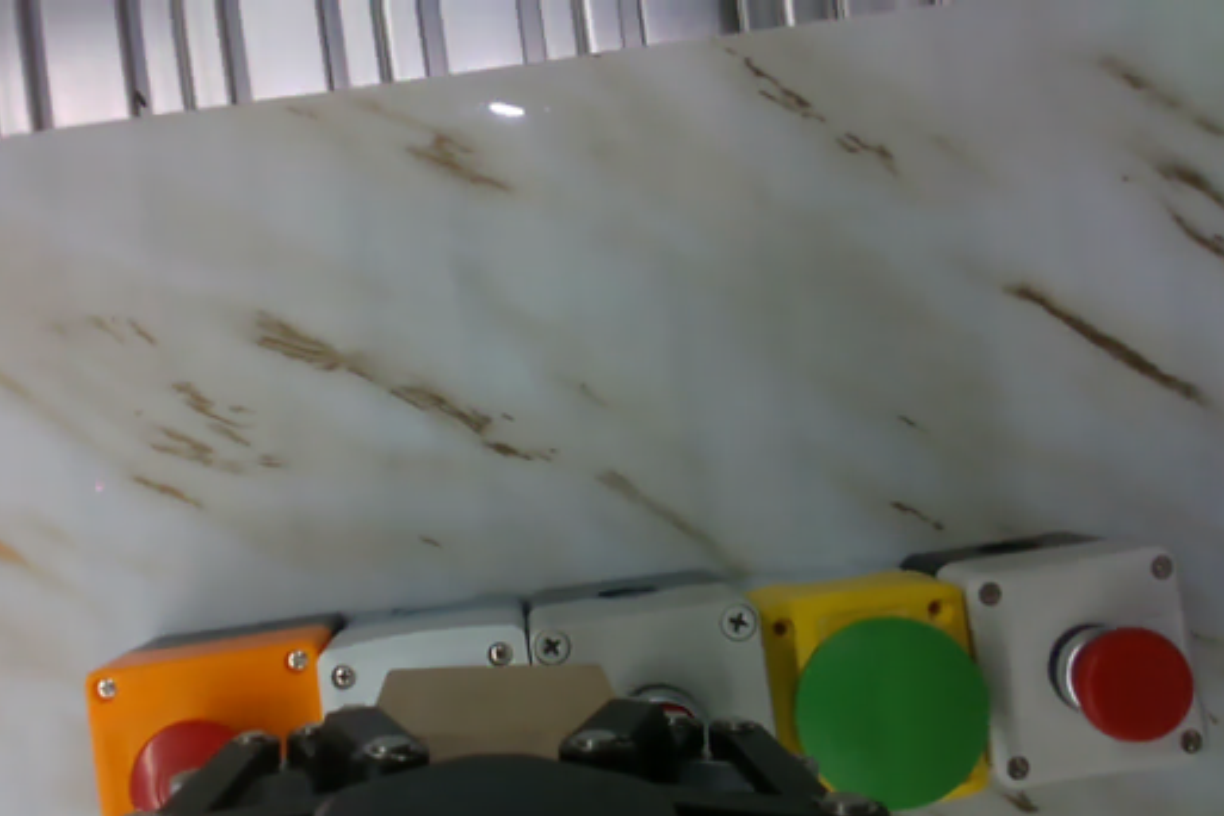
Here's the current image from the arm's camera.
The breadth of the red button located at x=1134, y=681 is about 3.4 cm.
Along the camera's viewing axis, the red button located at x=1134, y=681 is 32.8 cm out.
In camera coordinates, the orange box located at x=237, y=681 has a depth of 36.1 cm.
